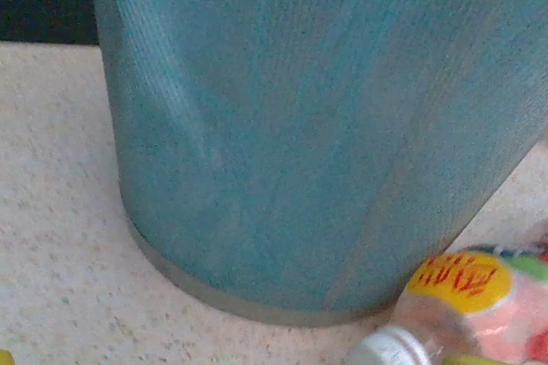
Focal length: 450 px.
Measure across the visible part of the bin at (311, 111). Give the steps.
True size: about 18.6 cm
Edge pixels: (114, 131), (543, 131)
Size in the image = 543 - 114 = 429 px
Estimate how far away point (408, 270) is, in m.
0.225
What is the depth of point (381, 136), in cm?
15.1
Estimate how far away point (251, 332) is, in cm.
23.7
